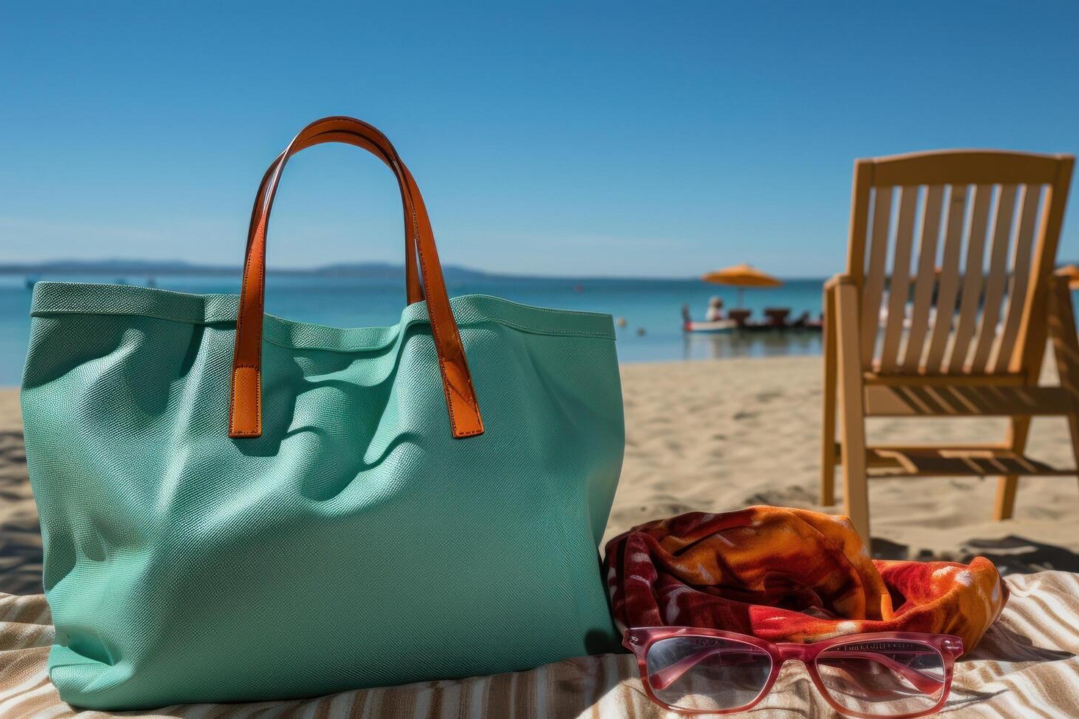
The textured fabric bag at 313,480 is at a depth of 18.8 inches.
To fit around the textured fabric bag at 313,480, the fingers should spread 11.7 inches.
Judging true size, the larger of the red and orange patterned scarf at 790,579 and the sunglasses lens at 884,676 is the red and orange patterned scarf.
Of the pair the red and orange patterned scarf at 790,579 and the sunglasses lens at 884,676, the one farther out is the red and orange patterned scarf.
